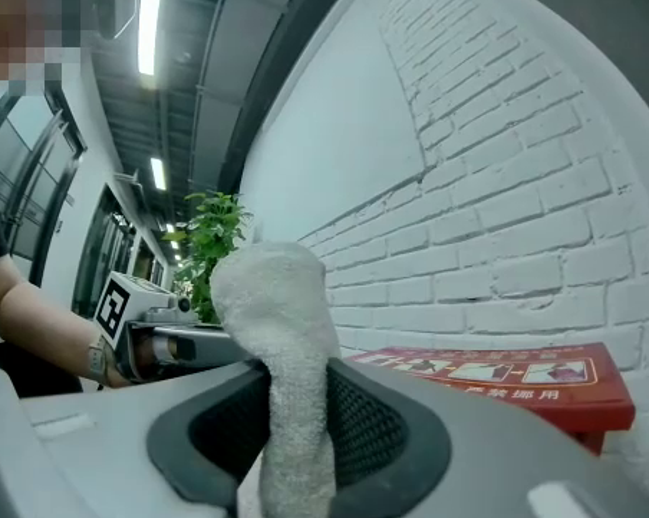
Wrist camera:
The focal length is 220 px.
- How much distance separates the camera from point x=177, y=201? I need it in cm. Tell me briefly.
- The z-distance from the camera to point x=177, y=201 is 444.3 centimetres.
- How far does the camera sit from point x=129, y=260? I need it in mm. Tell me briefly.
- Measured from the camera, point x=129, y=260 is 4079 millimetres away.
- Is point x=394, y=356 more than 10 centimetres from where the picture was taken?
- Yes
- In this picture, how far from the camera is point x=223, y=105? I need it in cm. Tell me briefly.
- The estimated depth of point x=223, y=105 from the camera is 216.6 centimetres.
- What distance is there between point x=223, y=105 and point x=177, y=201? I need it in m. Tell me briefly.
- Taking depth into account, point x=223, y=105 and point x=177, y=201 are 3.278 metres apart.
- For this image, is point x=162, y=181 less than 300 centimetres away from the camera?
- No
